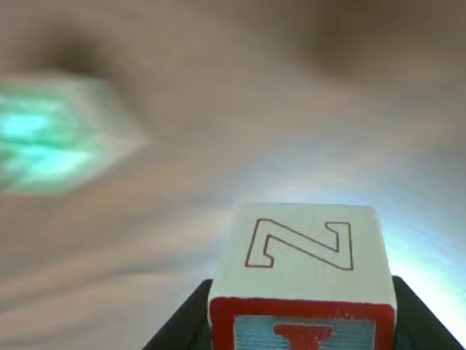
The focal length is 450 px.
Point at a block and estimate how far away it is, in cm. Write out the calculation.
Position in the image: (303, 300)
Opposite edges: (208, 302), (394, 302)
Apparent size = 394 - 208 = 186 px
True size ≈ 3.1 cm
Distance = focal length · true size / apparent size = 450 · 3.1 / 186 = 7.5 cm
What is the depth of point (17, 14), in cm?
17.1
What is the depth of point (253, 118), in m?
0.166
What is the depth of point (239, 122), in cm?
16.7
